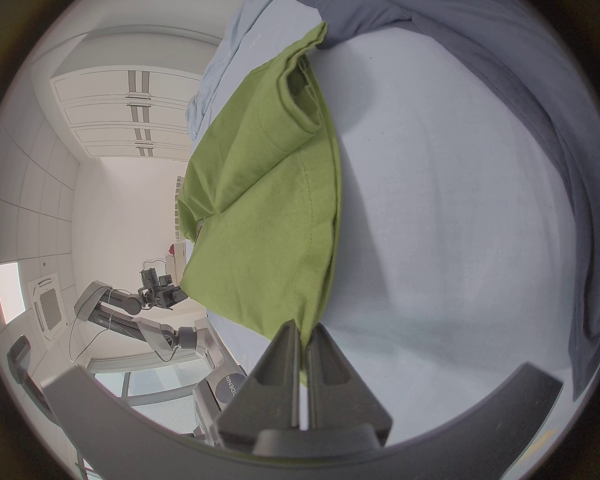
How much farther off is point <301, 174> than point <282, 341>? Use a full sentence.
Relative to the camera, point <301, 174> is deeper than point <282, 341> by 3.1 cm.
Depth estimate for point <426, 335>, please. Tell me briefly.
The z-distance from the camera to point <426, 335> is 5.0 cm.
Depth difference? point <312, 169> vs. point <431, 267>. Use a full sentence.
Point <312, 169> is farther from the camera than point <431, 267> by 4.2 cm.
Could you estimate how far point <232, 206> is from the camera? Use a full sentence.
Relative to the camera, point <232, 206> sits at a depth of 18.1 cm.
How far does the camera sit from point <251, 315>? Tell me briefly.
The image puts point <251, 315> at a depth of 15.1 cm.
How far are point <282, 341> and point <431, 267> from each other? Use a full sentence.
Measured point to point, point <282, 341> and point <431, 267> are 7.1 cm apart.
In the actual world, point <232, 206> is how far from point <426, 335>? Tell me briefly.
Point <232, 206> and point <426, 335> sit about 20.1 cm from each other.
